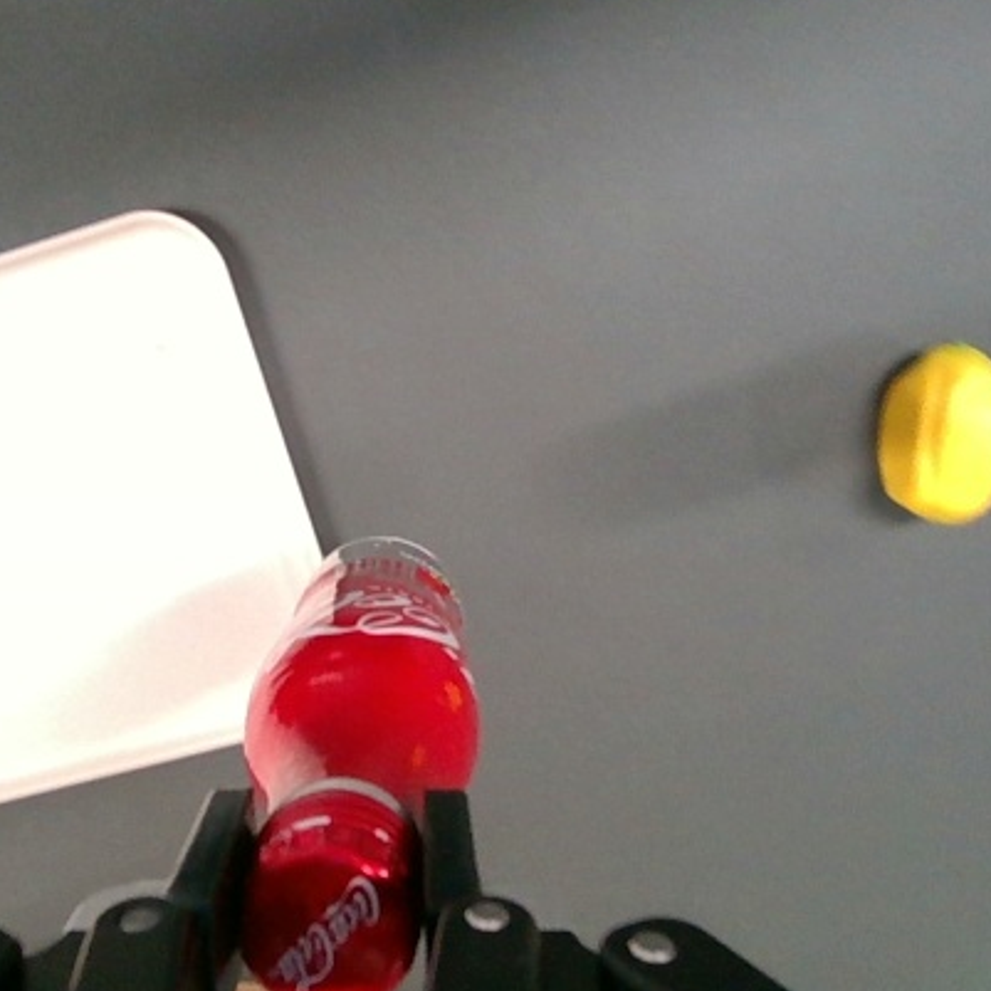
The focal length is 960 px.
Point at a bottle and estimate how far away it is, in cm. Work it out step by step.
Pixel: (364, 700)
Edges: (250, 774), (470, 777)
Apparent size = sqrt((470 - 250)^2 + (777 - 774)^2) = 220 px
Actual size ≈ 4.2 cm
Distance = focal length * actual size / apparent size = 960 * 4.2 / 220 = 18.3 cm
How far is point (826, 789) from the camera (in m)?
0.53
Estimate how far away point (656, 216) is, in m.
0.43
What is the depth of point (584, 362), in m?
0.45
